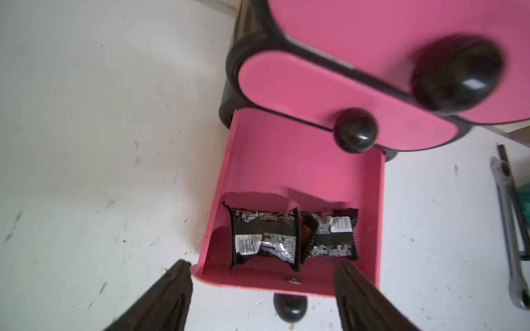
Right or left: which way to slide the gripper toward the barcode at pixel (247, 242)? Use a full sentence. To line up with the barcode at pixel (247, 242), the gripper must shift left.
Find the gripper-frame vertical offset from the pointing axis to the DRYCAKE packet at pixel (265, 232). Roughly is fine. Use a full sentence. For the arm to point straight at the DRYCAKE packet at pixel (265, 232), its up/down shift in gripper coordinates is 3cm down.
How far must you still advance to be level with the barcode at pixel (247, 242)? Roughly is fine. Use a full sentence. The axial distance from the jaws to the barcode at pixel (247, 242) is 5cm.
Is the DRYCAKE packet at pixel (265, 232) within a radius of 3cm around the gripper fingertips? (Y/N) N
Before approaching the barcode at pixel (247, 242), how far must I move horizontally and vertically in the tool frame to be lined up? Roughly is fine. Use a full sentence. The sideways and vertical offset from the gripper's axis to the barcode at pixel (247, 242) is 1cm left and 4cm down.
